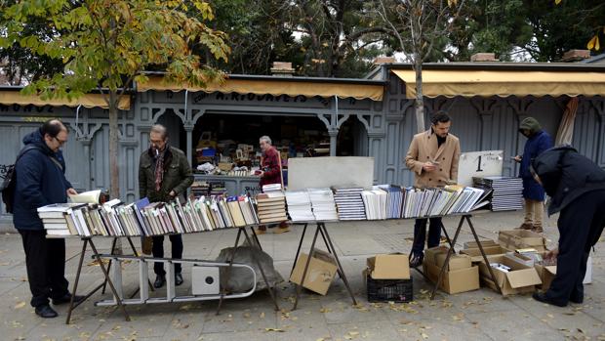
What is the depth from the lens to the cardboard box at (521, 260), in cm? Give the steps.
Opposite edges: (505, 253), (534, 264)
True size across the line of sight: about 35.6 cm
Size in the image = sqrt((534 - 505)^2 + (264 - 253)^2) = 31 px
Focal length: about 430 px
Depth = focal length * true size / size in the image = 430 * 35.6 / 31 = 493.8 cm
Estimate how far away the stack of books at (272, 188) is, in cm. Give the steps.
Opposite edges: (262, 189), (282, 188)
True size across the line of sight: about 21.9 cm
Size in the image = sqrt((282 - 262)^2 + (189 - 188)^2) = 20 px
Depth = focal length * true size / size in the image = 430 * 21.9 / 20 = 470.9 cm
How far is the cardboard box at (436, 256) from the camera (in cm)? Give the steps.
Opposite edges: (424, 256), (446, 256)
True size across the line of sight: about 25.5 cm
Size in the image = 446 - 424 = 22 px
Depth = focal length * true size / size in the image = 430 * 25.5 / 22 = 498.4 cm
